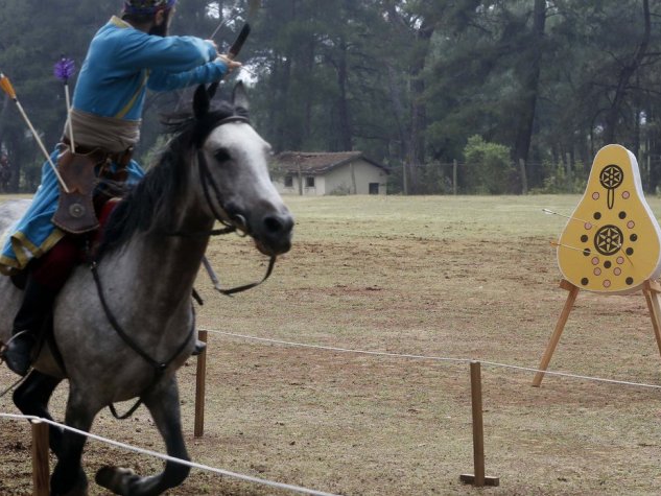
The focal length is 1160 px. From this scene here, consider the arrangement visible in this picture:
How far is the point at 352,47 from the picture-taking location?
70329mm

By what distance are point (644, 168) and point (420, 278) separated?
1461 inches

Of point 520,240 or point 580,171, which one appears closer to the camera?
point 520,240

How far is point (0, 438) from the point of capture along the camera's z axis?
7733 millimetres

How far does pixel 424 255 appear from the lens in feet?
68.8

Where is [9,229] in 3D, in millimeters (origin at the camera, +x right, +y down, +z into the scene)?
(-1698, -100, 6074)

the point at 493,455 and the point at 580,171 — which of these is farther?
the point at 580,171

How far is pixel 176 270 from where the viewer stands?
5.15 metres

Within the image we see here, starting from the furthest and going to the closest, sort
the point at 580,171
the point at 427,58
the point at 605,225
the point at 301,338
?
the point at 427,58, the point at 580,171, the point at 301,338, the point at 605,225

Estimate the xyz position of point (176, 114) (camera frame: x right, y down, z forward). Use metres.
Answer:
(-0.68, -0.59, 5.13)

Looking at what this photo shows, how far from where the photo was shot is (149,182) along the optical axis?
5207mm

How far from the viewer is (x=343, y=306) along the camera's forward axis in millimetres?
15271

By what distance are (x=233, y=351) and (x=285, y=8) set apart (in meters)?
57.9

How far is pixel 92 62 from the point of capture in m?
5.30

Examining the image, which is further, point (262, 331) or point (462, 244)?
point (462, 244)

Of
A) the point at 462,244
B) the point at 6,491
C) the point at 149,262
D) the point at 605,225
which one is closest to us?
the point at 149,262

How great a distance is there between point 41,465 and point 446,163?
2305 inches

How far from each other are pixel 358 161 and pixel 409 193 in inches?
342

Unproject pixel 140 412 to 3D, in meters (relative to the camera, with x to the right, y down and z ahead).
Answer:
(-1.47, 1.27, 8.87)

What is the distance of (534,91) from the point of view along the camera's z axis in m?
55.4

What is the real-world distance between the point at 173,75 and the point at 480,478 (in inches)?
117

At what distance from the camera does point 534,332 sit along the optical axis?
43.6 ft

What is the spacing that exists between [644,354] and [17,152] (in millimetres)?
61853
